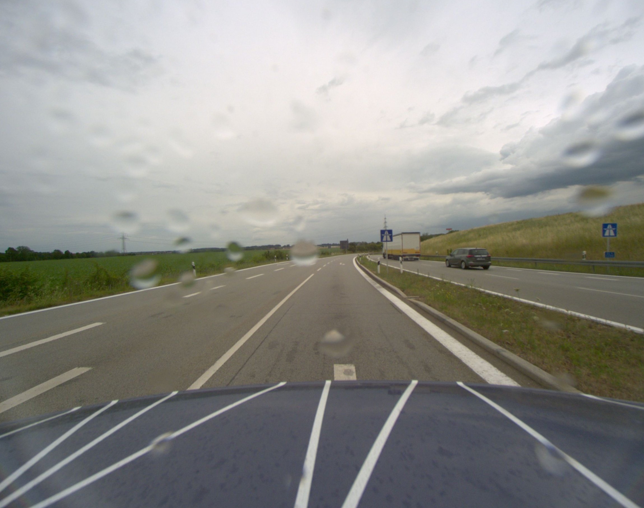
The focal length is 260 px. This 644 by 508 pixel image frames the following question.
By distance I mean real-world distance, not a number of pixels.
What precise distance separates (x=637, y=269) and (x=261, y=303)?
18.6 m

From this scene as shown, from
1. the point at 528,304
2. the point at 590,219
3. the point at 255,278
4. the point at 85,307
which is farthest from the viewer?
the point at 590,219

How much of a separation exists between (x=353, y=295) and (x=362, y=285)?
2.83 m

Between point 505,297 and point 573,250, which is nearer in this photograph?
point 505,297

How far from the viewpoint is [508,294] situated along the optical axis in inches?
344

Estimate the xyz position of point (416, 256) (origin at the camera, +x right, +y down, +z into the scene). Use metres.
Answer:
(13.00, 0.31, 34.75)

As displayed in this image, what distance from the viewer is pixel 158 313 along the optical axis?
7195 millimetres

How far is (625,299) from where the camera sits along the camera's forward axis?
7587mm

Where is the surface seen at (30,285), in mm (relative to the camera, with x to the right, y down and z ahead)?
(-11775, 1290, 10687)

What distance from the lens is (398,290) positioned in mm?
9660

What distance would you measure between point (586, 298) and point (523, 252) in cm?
2262

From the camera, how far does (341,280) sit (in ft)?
47.0

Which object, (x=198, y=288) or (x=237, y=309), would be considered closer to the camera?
(x=237, y=309)

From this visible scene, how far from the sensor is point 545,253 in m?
23.3

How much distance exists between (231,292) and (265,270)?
460 inches

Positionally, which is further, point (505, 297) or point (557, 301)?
point (505, 297)

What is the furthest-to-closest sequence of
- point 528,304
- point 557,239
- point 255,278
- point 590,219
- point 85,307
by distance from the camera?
1. point 590,219
2. point 557,239
3. point 255,278
4. point 85,307
5. point 528,304

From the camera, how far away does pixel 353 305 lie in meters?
7.57

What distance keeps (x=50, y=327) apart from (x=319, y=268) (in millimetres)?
18016

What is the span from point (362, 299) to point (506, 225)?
168 feet

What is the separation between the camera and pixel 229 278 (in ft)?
54.8

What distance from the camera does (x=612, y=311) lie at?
19.7 feet

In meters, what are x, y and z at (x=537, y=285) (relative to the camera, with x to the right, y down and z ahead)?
(9.33, 1.36, 10.81)
